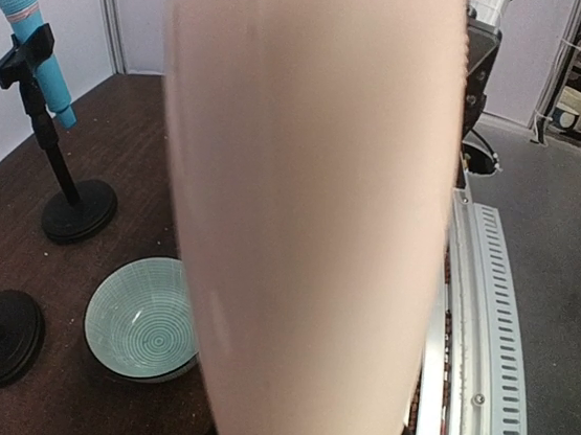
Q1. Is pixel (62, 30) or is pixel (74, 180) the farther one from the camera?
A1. Pixel (62, 30).

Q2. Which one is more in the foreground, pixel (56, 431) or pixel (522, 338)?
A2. Pixel (56, 431).

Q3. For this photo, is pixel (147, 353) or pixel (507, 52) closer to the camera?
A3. Pixel (147, 353).

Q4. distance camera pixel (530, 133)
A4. About 61.5 cm.

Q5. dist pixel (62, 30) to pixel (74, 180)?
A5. About 42.1 cm.

